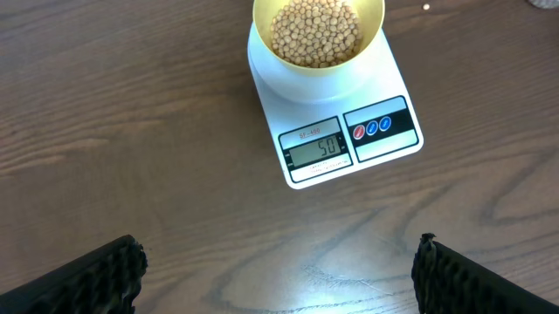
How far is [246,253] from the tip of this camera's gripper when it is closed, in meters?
0.234

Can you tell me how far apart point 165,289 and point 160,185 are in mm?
117

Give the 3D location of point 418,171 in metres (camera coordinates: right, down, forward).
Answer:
(0.150, 0.015, 0.309)

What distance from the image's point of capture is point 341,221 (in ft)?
1.015

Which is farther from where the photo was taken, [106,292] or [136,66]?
[136,66]

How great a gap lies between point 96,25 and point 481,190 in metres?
0.512

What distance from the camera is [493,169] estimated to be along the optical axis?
30.2cm

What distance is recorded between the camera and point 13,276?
335 millimetres

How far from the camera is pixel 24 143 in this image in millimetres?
360

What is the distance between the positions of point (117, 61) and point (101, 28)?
2.20 inches

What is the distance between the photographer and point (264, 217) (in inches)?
12.51

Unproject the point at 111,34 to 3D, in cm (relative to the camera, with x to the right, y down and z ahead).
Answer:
(-22.4, -16.2, 37.0)

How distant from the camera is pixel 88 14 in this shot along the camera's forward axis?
0.379m

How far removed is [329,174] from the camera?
0.992ft

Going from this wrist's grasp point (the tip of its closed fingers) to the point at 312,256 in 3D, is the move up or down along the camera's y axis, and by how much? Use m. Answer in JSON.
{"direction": "down", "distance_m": 0.074}

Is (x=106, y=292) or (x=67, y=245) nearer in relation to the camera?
(x=106, y=292)

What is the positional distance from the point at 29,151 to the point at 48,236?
113mm

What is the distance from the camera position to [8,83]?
37.5 centimetres

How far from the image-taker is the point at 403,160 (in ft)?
1.022

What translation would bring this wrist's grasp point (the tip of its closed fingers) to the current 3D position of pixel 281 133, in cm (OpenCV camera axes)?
(0.1, -5.9, 21.2)

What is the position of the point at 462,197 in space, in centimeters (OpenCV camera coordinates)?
(19.3, 4.3, 30.1)

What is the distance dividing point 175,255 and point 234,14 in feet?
0.987

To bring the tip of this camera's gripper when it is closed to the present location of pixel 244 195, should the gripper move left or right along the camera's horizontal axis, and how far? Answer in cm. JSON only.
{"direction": "left", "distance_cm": 4.1}

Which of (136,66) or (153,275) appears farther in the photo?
(136,66)

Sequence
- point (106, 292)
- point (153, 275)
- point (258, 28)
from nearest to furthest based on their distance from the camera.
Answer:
point (106, 292), point (258, 28), point (153, 275)

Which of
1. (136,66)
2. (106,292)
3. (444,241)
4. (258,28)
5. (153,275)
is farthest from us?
(136,66)

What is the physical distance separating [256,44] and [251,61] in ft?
0.083
